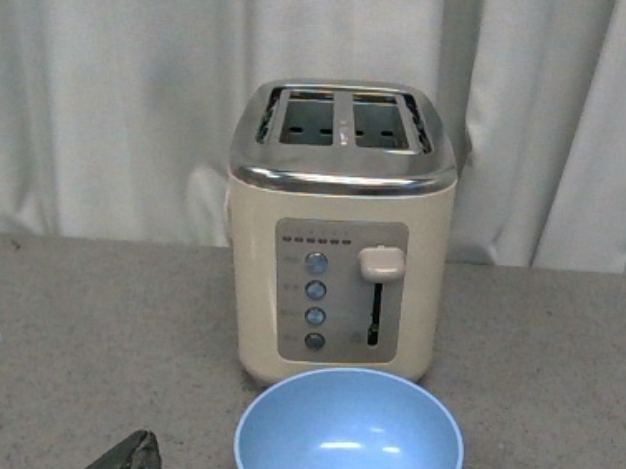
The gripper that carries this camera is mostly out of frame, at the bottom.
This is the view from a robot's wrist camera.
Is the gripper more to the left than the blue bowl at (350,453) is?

No.

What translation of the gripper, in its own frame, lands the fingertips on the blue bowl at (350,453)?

2.0 cm left, 23.0 cm down, 27.3 cm forward.

